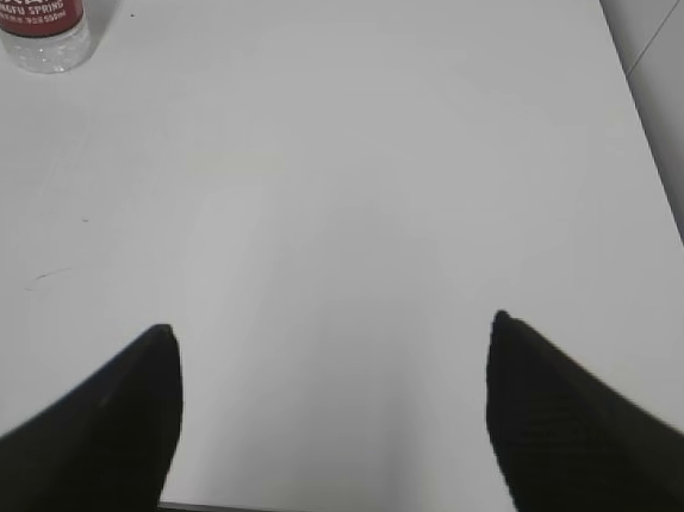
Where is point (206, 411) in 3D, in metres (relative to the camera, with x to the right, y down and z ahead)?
(-0.071, 0.082, 0.312)

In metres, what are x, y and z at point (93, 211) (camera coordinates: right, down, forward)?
(-0.157, -0.028, 0.370)

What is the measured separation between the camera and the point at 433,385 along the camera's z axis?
0.338 metres

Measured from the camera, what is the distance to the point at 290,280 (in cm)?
36.3

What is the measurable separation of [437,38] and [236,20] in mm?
178

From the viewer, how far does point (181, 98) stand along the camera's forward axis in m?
0.436

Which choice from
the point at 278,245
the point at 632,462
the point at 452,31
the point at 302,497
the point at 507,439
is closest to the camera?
the point at 632,462

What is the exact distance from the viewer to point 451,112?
1.540ft

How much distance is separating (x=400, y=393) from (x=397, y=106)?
0.238 meters

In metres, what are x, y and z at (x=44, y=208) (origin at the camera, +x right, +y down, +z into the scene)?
(-0.185, -0.029, 0.366)

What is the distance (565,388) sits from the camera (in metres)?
0.091

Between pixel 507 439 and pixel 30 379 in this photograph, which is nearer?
pixel 507 439

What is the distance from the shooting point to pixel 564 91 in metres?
0.505

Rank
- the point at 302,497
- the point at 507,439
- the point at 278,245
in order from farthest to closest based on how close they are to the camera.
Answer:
the point at 278,245 → the point at 302,497 → the point at 507,439

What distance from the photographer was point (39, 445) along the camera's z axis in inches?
3.02

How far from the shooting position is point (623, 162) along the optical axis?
46.6cm

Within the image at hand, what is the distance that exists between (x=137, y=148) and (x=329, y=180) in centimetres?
13.5

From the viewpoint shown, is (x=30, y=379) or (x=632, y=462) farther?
(x=30, y=379)

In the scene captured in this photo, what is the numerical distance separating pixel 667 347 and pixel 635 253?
72 millimetres

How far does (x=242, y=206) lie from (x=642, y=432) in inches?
13.07

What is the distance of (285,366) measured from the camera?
33.2cm

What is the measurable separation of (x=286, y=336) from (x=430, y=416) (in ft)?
0.304

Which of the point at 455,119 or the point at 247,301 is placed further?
the point at 455,119
